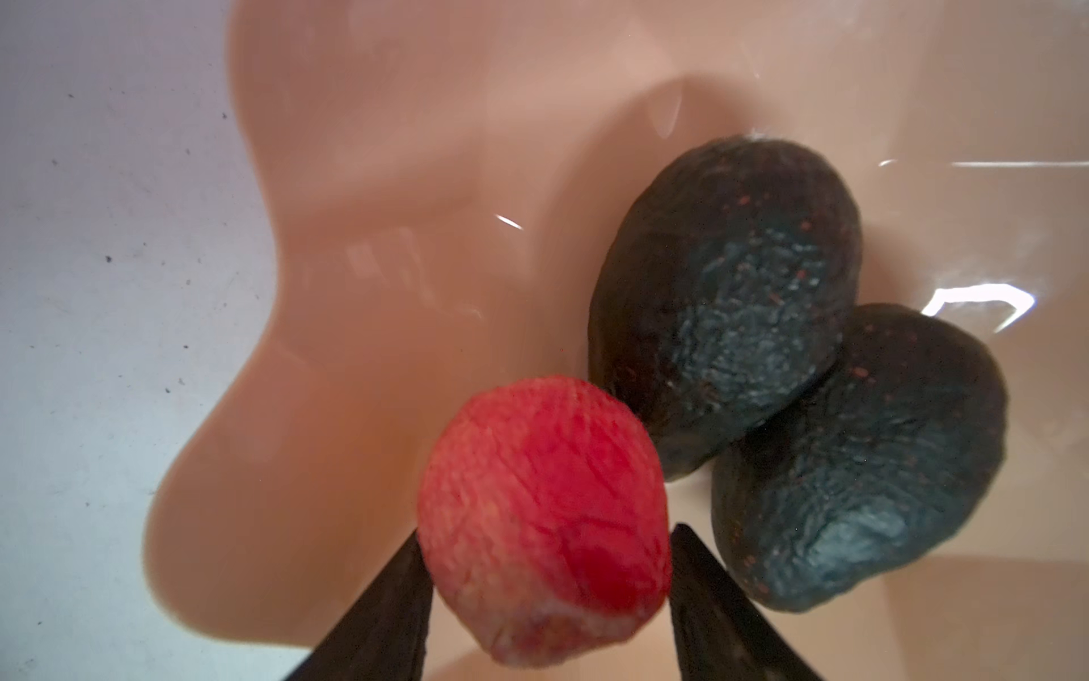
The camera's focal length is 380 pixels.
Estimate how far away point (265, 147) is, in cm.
7.0
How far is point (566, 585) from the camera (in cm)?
6.7
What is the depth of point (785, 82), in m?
0.102
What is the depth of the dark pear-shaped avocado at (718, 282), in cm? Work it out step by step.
Actual span: about 5.8 cm
Edge pixels: (646, 189), (801, 390)
Span in pixels = sqrt((801 - 646)^2 + (390 - 189)^2) = 254 px
Depth = focal length * actual span / span in pixels = 380 * 5.8 / 254 = 8.7 cm
